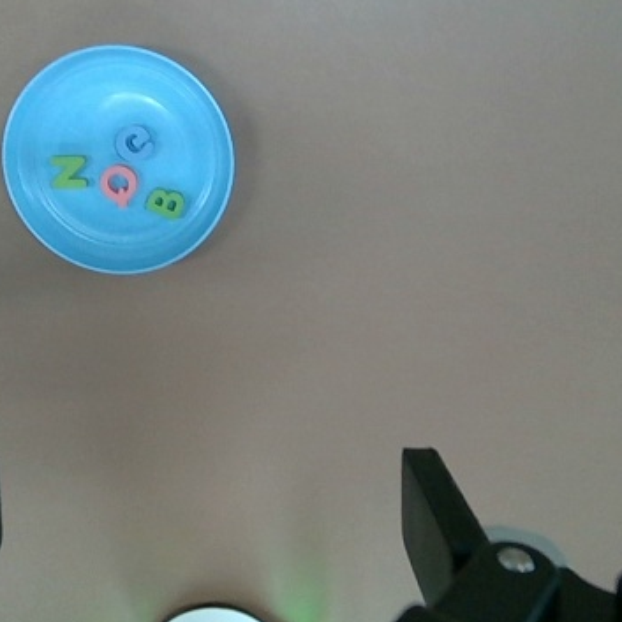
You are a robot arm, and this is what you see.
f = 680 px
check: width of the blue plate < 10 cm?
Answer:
no
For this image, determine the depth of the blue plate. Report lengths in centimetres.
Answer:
59.9
